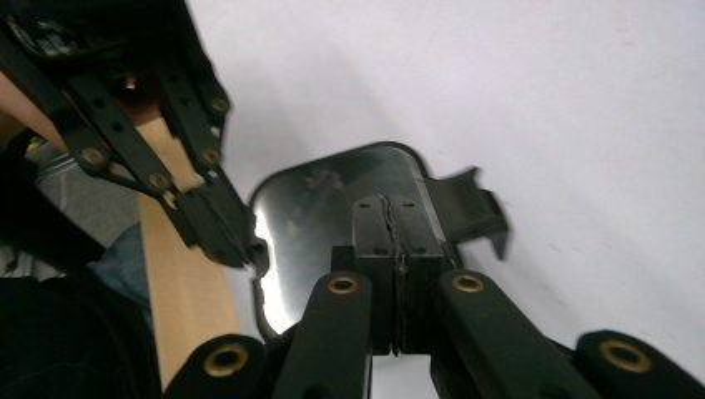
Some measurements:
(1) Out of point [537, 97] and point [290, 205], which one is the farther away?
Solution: point [537, 97]
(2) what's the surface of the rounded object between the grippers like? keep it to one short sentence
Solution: it's smooth and glossy, with a bright reflection along its left side.
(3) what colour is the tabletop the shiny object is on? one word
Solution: white
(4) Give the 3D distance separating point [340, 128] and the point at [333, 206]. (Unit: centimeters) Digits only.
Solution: 14.3
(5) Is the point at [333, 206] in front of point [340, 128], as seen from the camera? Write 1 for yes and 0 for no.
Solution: 1
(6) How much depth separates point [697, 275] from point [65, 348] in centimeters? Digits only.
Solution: 6.4
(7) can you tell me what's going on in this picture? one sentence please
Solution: two black robot grippers are at a shiny, rounded, dark-edged object with a black piece sticking out of its side, on a white surface.
